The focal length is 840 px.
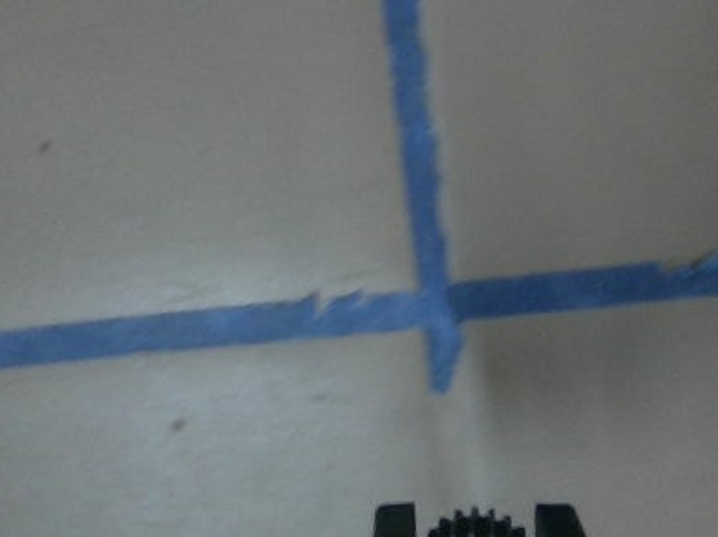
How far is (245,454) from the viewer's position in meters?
0.22

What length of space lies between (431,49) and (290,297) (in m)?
0.07

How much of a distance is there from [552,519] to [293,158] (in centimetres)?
10.5

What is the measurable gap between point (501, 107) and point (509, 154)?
0.01 metres

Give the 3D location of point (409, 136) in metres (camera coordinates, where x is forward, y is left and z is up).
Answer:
(0.203, -0.012, 0.032)

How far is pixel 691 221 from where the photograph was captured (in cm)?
19.8

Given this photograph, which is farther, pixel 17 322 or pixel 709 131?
pixel 17 322

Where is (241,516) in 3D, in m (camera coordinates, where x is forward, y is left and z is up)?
(0.218, 0.030, -0.063)

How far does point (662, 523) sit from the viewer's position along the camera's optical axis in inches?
8.11

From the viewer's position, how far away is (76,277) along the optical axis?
0.709 ft

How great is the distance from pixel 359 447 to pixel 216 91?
9.5cm

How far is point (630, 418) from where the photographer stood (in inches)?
8.04

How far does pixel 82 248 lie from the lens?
215mm

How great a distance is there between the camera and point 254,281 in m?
0.21

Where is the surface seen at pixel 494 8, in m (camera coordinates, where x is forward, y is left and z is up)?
(0.197, -0.032, 0.062)

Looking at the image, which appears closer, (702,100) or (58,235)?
(702,100)

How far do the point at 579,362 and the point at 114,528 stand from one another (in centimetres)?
12.6

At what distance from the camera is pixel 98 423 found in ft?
0.72

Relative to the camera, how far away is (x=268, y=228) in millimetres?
209
